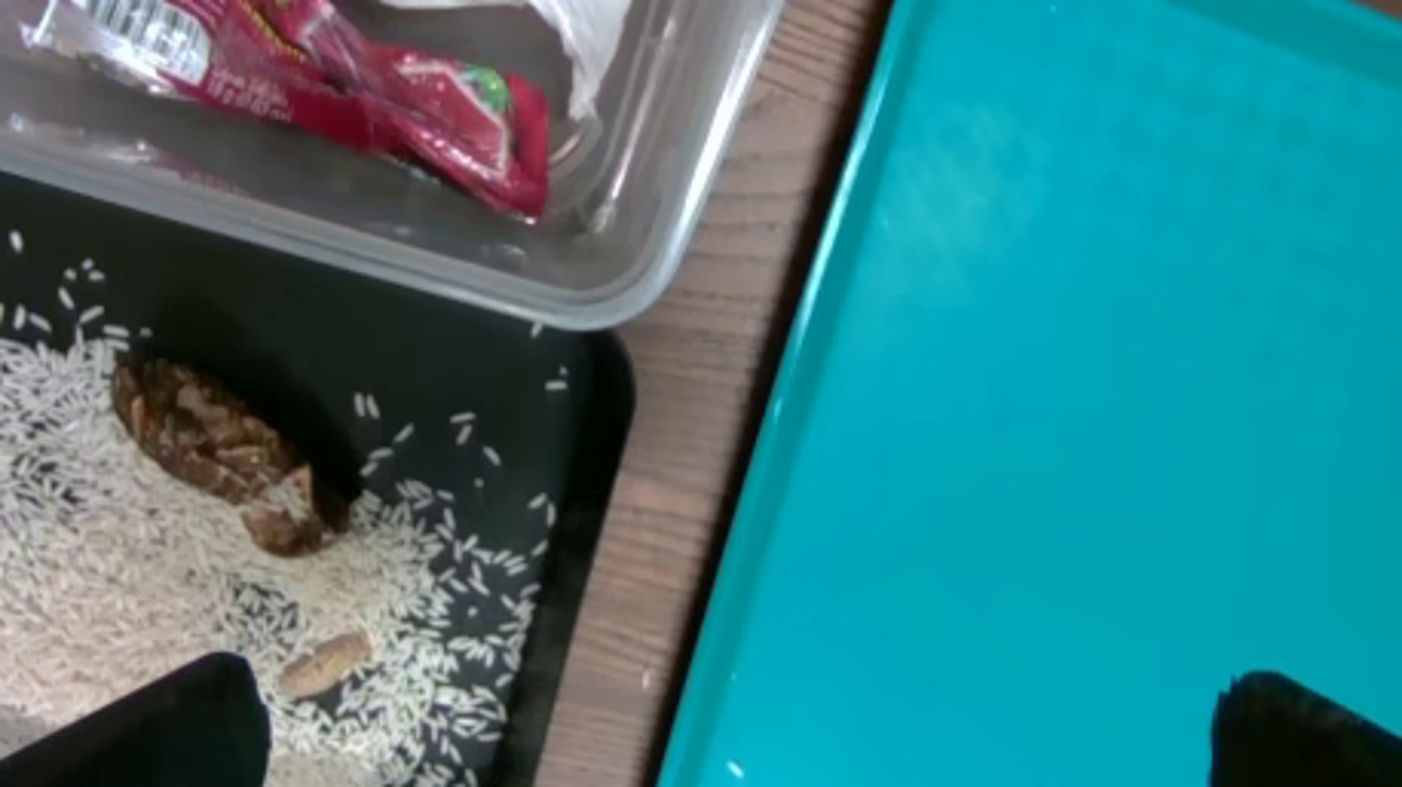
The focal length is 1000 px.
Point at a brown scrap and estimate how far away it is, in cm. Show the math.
Location: (307, 678)
Edges: (285, 691), (369, 639)
Size in the image = sqrt((369 - 285)^2 + (691 - 639)^2) = 99 px
Physical size ≈ 2.9 cm
Depth = focal length * physical size / size in the image = 1000 * 2.9 / 99 = 29.3 cm
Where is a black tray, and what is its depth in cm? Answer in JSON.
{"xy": [307, 335], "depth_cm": 27.9}
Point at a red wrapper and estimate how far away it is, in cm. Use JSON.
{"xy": [200, 16], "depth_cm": 24.3}
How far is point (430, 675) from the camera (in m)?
0.301
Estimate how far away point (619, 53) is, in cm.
28.2
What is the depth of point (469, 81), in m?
0.258
